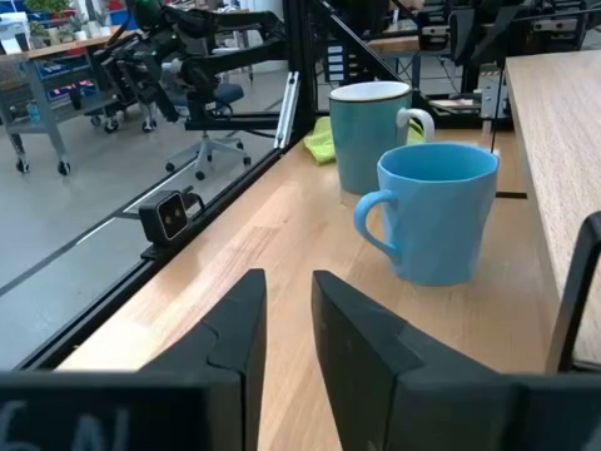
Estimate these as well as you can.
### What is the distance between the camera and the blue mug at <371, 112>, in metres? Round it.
Approx. 0.45 metres

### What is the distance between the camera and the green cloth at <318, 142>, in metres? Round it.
Approx. 0.67 metres

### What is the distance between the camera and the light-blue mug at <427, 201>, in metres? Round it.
Approx. 0.29 metres

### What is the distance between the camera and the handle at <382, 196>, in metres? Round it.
Approx. 0.31 metres

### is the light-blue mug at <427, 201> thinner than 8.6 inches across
Yes

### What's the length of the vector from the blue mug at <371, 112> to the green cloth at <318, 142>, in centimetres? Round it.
Approx. 23 centimetres

